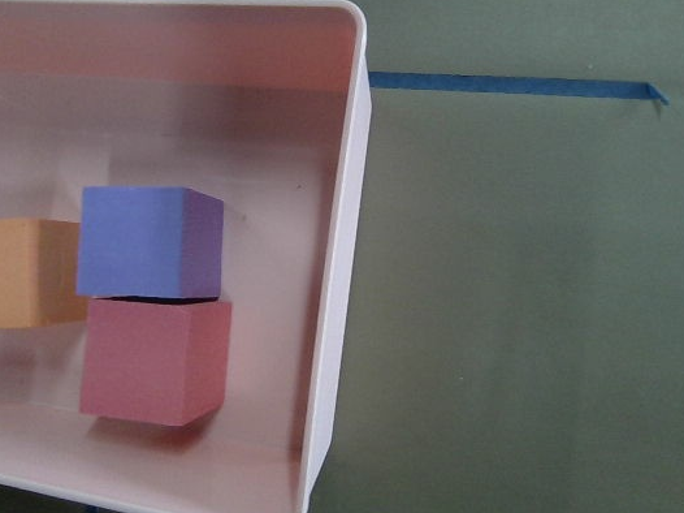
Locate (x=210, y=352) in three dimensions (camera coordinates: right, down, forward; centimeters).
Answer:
(-7.7, 5.5, 34.9)

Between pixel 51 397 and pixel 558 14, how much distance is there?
1.316 ft

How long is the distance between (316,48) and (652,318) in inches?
9.31

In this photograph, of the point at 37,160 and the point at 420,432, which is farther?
the point at 37,160

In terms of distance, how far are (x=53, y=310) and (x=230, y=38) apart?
7.46 inches

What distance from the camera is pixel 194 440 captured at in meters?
0.370

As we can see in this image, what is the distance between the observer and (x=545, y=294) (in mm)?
349

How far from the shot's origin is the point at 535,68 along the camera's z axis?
0.356 m

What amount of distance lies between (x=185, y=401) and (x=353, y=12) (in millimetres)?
213

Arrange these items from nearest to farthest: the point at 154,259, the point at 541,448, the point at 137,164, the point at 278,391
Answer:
the point at 154,259, the point at 541,448, the point at 278,391, the point at 137,164

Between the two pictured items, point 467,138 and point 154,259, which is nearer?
point 154,259

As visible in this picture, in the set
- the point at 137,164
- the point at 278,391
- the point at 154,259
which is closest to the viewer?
the point at 154,259

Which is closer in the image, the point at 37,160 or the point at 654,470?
the point at 654,470

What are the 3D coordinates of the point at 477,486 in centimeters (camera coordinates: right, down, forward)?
(7.8, 13.2, 35.0)

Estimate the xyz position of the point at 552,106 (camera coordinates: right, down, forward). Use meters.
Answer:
(0.123, -0.088, 0.353)

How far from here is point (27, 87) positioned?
16.20 inches

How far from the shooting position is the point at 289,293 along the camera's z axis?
372mm

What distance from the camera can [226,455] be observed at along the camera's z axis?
13.98 inches

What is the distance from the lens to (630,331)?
341 mm

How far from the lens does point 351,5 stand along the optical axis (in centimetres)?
27.0

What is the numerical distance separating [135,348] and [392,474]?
0.541ft

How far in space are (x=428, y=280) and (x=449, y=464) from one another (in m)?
0.107

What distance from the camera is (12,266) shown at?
339mm
